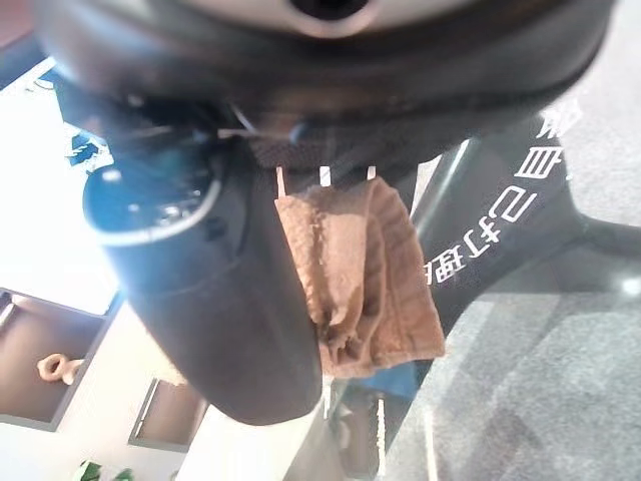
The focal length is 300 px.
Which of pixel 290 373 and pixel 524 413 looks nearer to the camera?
pixel 290 373

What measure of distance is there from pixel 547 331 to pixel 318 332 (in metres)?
0.528

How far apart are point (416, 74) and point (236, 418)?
90 millimetres

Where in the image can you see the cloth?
(361, 271)

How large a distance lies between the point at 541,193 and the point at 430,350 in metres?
0.153

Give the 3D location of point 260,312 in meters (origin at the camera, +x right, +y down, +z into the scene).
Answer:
(-0.012, 0.012, 0.061)

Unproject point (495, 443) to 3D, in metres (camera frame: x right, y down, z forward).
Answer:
(0.283, 0.302, 0.484)

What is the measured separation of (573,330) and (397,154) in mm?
532

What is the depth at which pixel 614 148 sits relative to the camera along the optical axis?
481mm

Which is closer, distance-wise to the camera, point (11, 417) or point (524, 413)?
point (524, 413)

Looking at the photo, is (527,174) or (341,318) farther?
(527,174)

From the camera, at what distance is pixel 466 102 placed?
5.1cm

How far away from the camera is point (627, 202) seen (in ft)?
1.428

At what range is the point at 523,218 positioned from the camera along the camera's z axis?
0.204m

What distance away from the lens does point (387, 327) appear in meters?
0.106

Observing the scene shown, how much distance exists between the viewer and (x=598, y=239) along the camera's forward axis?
0.345 meters

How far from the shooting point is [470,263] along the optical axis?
236 mm

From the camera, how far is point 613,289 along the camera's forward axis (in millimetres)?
404
